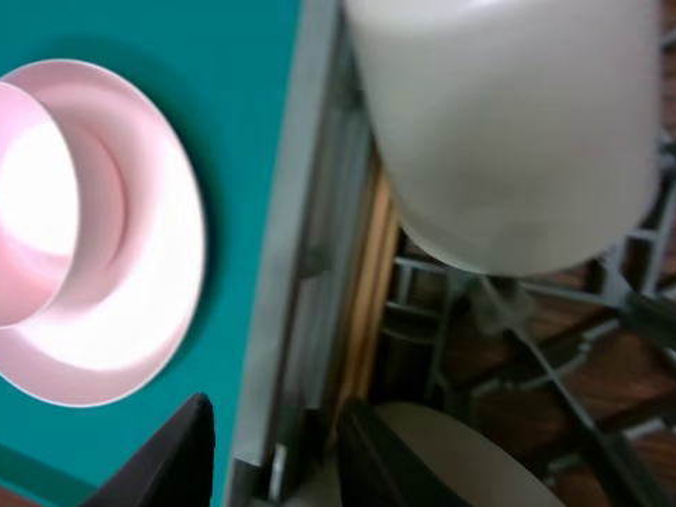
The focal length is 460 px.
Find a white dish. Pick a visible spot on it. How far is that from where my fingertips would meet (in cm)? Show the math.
Where the fingertips would meet: pixel (272, 419), depth ≈ 9.5 cm
White dish: pixel (503, 127), depth ≈ 9.9 cm
Forward = object depth − fingertip depth = 9.9 − 9.5 = 0.4 cm
Right of the fingertips ≈ 5.0 cm
Down from the fingertips ≈ -6.2 cm
Distance = √(forward² + right² + down²) = √(0.4² + 5.0² + (-6.2)²) = 8.0 cm
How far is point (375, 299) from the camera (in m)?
0.18
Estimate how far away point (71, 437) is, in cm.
28.3
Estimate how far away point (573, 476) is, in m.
0.18
